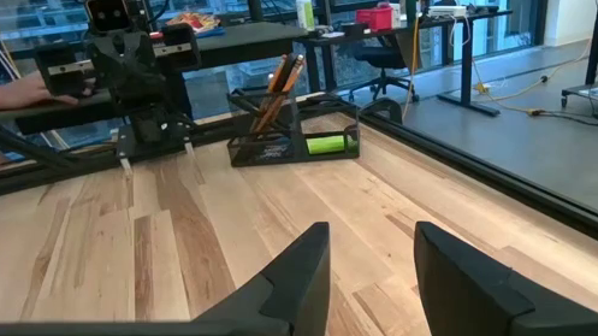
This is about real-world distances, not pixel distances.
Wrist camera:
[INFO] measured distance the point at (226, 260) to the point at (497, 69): 170 in
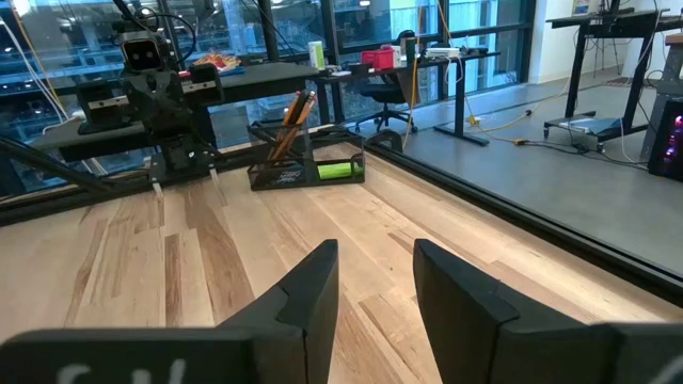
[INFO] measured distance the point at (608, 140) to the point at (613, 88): 65 in
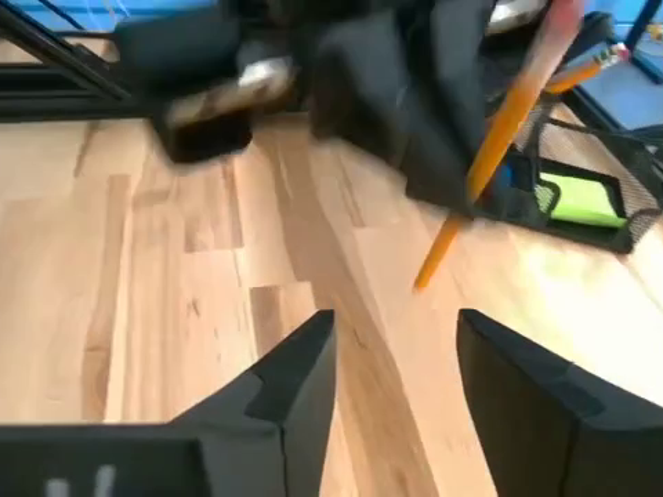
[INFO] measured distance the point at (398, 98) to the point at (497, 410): 4 in
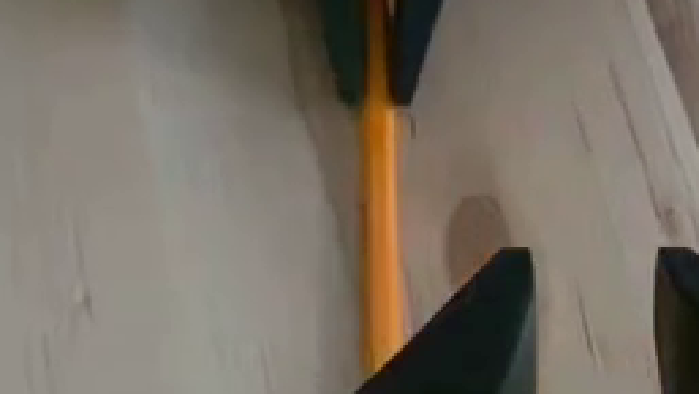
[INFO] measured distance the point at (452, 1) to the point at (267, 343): 4 in
